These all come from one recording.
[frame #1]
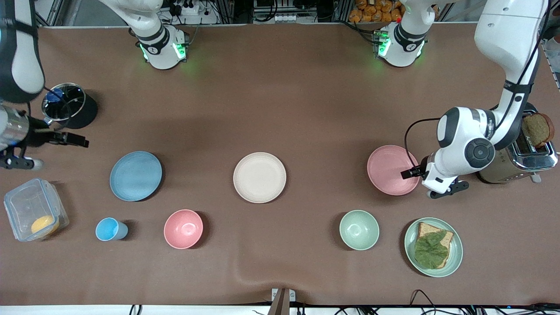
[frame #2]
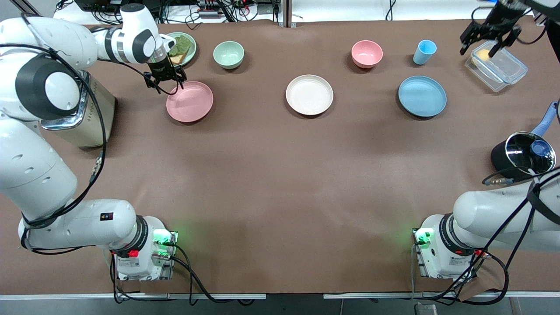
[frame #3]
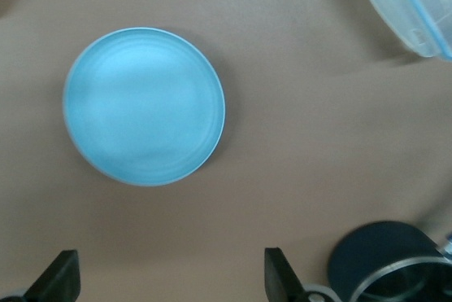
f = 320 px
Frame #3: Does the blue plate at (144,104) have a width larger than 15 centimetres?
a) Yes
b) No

a

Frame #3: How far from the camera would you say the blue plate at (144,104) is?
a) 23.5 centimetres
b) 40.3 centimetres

b

